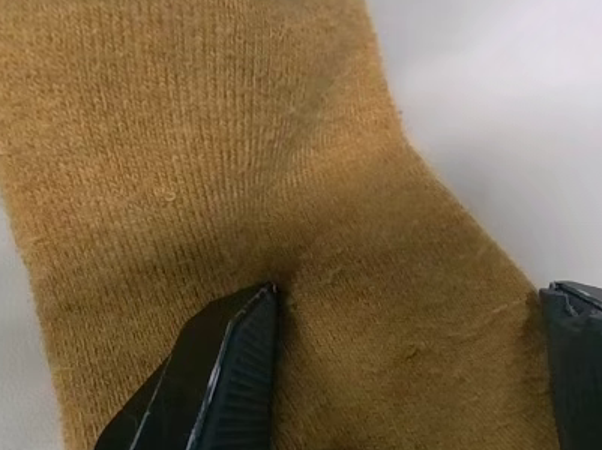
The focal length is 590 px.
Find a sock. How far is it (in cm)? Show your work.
Position in the image: (198, 143)
Edges: (37, 307), (452, 198)
Apparent size = sqrt((452 - 37)**2 + (307 - 198)**2) = 429 px
Actual size ~ 7.3 cm
Distance = focal length * actual size / apparent size = 590 * 7.3 / 429 = 10.0 cm
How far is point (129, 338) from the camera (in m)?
0.091
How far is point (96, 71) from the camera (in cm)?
9.5
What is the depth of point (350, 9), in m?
0.121
